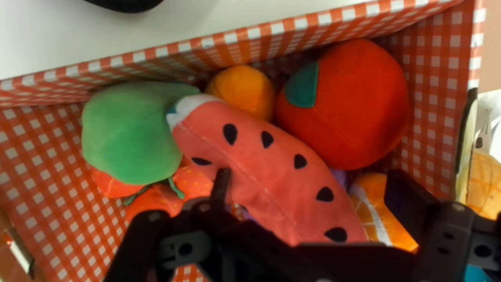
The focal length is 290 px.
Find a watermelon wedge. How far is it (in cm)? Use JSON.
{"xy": [270, 170], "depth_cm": 14.4}
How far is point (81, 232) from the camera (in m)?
0.202
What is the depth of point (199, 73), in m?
0.202
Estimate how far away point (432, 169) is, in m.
0.179
